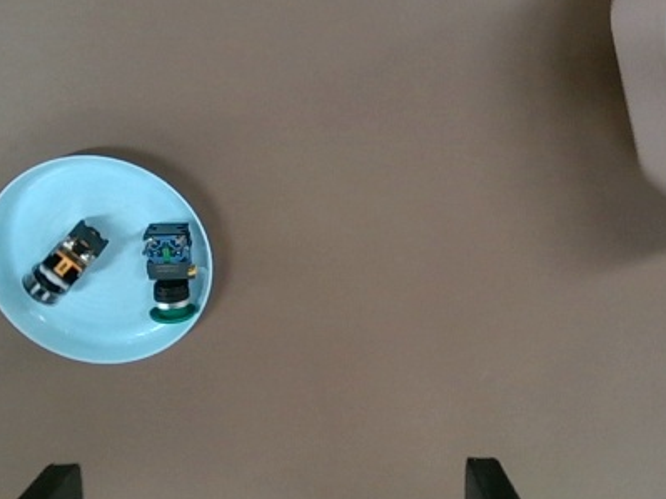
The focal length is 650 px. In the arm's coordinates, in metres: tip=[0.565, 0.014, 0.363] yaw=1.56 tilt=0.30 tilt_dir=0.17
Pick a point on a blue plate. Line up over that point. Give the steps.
Blue plate: at (100, 321)
Spot straight below the gripper: (277, 128)
Error right in the image ≈ -0.160 m
Error up in the image ≈ -0.164 m
Image right, in the arm's axes = (cos(yaw), sin(yaw)) = (cos(1.56), sin(1.56)) = (0.011, 1.000)
Image up, in the arm's axes = (-sin(yaw), cos(yaw)) = (-1.000, 0.011)
Move = error right * image right + error up * image up = -0.160 * (0.011, 1.000) + (-0.164) * (-1.000, 0.011) = (0.162, -0.162) m
Target = tip + move = (0.565, 0.014) + (0.162, -0.162) = (0.727, -0.148) m
Distance to move = sqrt(0.162^2 + (-0.162)^2) = 0.229 m
Lined up already (within 0.02 m)? 0.229 >= 0.02, so no
